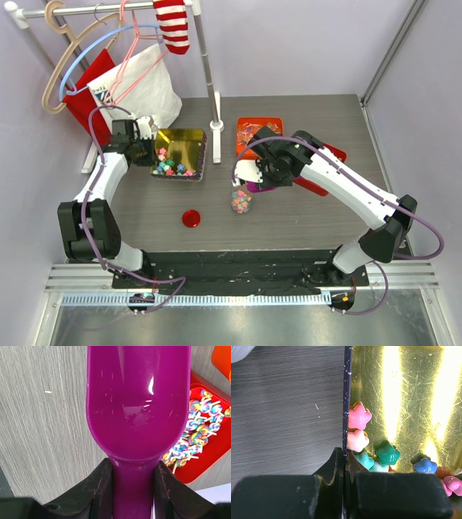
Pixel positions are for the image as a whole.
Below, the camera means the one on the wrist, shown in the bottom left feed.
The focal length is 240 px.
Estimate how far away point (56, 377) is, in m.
0.314
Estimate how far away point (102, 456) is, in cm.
44.6
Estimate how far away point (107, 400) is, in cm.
14.1
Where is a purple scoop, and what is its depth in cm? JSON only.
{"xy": [138, 378], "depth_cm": 14.5}
